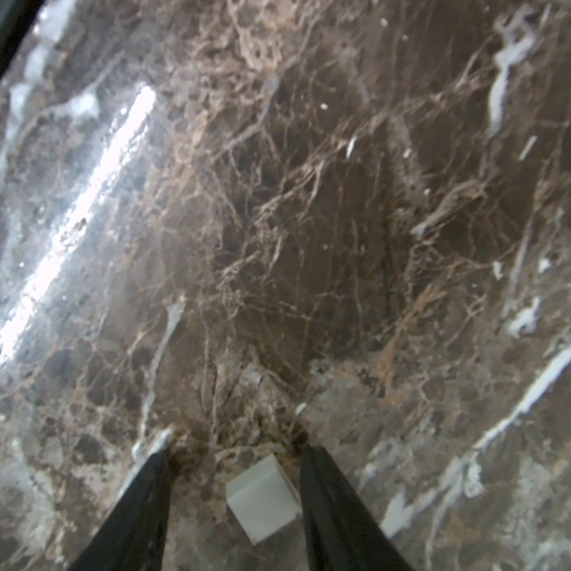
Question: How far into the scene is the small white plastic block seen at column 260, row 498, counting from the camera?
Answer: 9.7 centimeters.

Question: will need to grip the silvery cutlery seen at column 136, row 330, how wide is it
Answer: Not found.

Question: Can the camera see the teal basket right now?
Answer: No.

